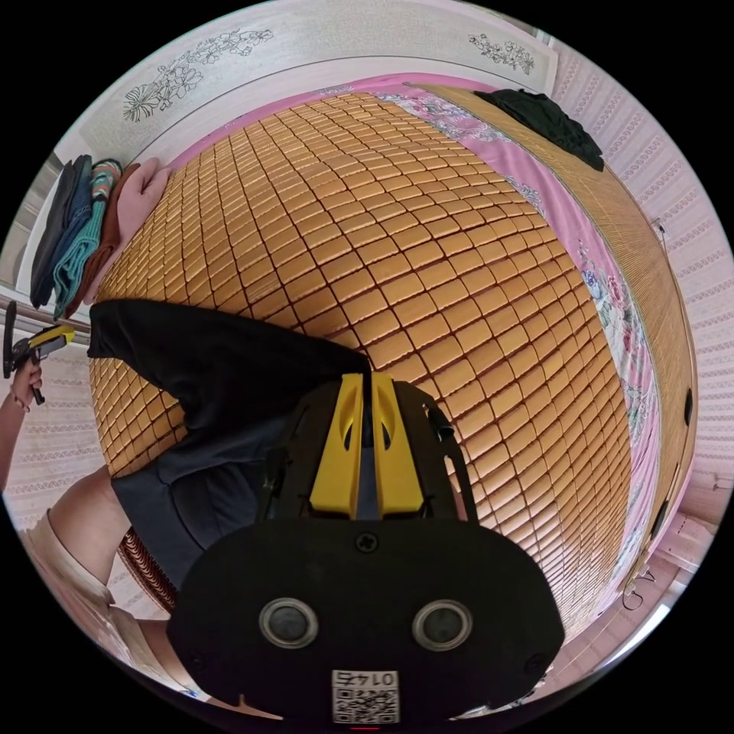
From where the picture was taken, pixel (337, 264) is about 217 mm away.
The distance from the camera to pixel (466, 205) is 220 mm.
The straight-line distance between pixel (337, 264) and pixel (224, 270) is 153 mm.
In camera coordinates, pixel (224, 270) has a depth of 225 mm.
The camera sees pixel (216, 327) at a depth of 212 mm.
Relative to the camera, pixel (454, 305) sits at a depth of 212 mm.
